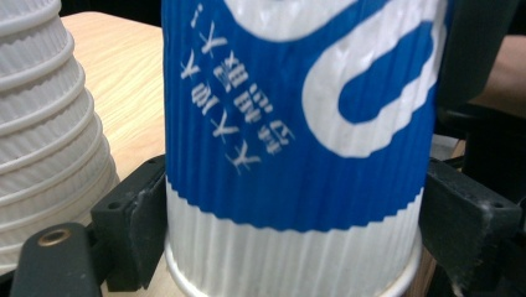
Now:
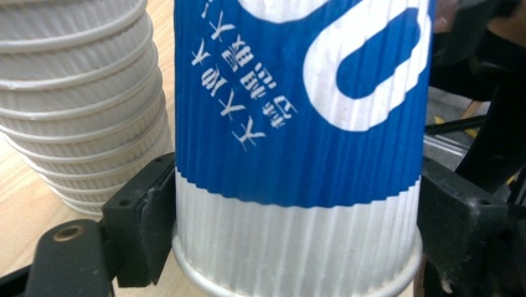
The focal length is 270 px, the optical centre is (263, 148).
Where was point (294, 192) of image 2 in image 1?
moved
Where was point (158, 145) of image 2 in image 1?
hidden
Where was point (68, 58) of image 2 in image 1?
out of view
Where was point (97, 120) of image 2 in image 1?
[22, 207]
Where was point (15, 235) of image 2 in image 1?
out of view
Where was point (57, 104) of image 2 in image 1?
out of view
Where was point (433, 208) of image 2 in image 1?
on the gripper
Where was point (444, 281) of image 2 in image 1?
on the gripper
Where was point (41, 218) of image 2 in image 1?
out of view
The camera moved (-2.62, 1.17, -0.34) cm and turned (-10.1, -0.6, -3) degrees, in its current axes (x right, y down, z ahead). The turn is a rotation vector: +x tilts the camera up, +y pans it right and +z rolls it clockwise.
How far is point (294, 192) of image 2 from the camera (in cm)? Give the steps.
In image 1: it moved, so can't triangulate
Estimated depth ≈ 5.4 cm
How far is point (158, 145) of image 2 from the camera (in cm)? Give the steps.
In image 1: hidden, so can't triangulate
Estimated depth ≈ 16.2 cm
